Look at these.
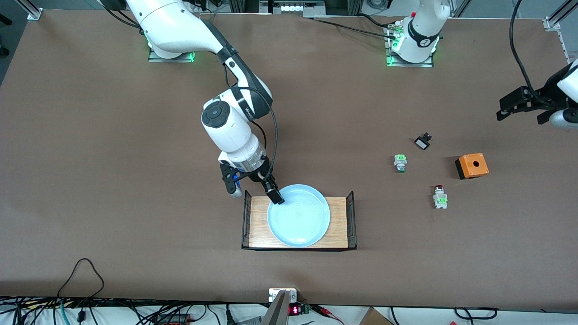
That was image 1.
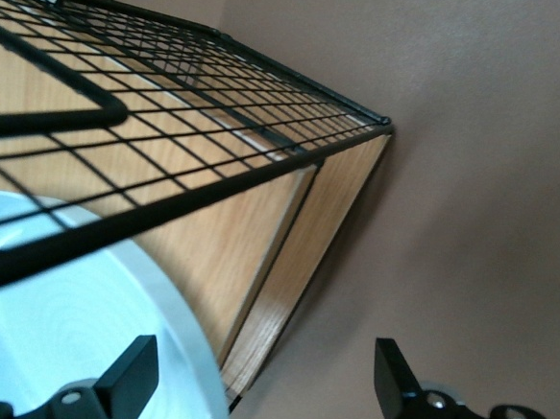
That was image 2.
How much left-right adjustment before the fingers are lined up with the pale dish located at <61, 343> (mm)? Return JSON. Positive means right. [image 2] {"right_mm": -115}
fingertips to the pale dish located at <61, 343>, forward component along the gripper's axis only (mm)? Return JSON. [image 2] {"answer_mm": 36}
